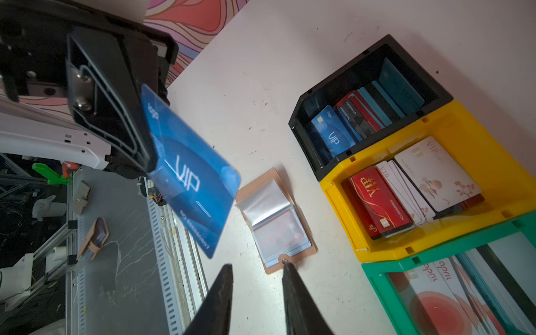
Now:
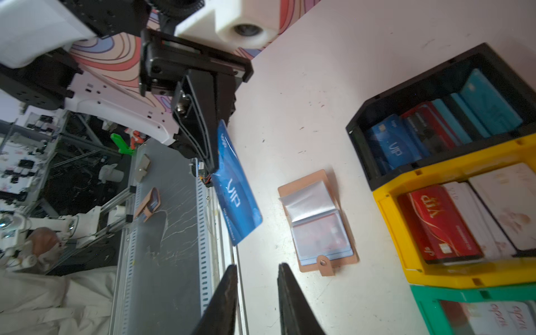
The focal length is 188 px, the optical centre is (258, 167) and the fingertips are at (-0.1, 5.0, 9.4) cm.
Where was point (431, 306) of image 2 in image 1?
[379, 280]
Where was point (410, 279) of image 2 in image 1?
[360, 258]
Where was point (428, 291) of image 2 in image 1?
[375, 267]
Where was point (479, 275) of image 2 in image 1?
[410, 244]
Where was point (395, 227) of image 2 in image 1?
[342, 212]
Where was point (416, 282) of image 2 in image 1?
[365, 260]
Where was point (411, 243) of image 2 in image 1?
[356, 224]
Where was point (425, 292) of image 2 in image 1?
[373, 268]
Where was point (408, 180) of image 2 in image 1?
[347, 166]
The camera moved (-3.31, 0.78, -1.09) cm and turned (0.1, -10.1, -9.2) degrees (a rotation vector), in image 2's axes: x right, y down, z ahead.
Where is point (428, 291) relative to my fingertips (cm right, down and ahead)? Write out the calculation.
In image 1: (375, 267)
Lens distortion: small
Without the rotation = (375, 267) rotated by (-0.1, 10.1, 9.2) degrees = (406, 303)
Shift in x = 406 - 428 = -22 px
Pixels from centre = 406 - 258 = 148 px
Depth = (focal length * move right - pixels from centre * move ahead) / shift = (188 * (-3.31) - 148 * (-1.09)) / (-22) = (-622.28 - (-161.32)) / (-22) = -460.96 / (-22) = 21.0 cm
Right of the camera ~ 19.1 cm
Down from the camera ~ 13.1 cm
Offset = (right, down, depth) - fingertips = (19.1, 13.1, 21.0) - (-0.1, 5.0, 9.4) = (19.2, 8.1, 11.6) cm
Is that point where the fingertips would close? no
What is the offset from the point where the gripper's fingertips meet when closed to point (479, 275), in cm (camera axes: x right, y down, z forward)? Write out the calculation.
In image 1: (410, 244)
Lens distortion: small, but non-square pixels can throw off triangulation
Estimated depth ~ 18.7 cm
Right of the camera ~ 22.1 cm
Down from the camera ~ 10.1 cm
Offset = (right, down, depth) - fingertips = (22.1, 10.1, 18.7) - (-0.1, 5.0, 9.4) = (22.2, 5.1, 9.3) cm
Is that point where the fingertips would close? no
